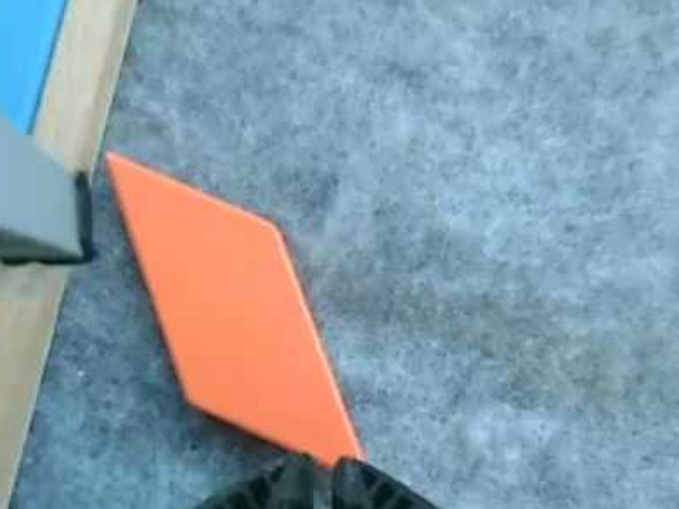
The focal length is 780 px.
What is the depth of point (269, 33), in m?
0.158
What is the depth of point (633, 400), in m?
0.149
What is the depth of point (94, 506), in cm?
13.7
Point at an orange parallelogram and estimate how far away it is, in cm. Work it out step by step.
Position in the image: (229, 312)
Endpoints: (162, 331), (299, 282)
Size in pixels = √((299 − 162)² + (331 − 282)²) = 145 px
Real size ≈ 2.5 cm
Depth = focal length × real size / size in pixels = 780 × 2.5 / 145 = 13.4 cm
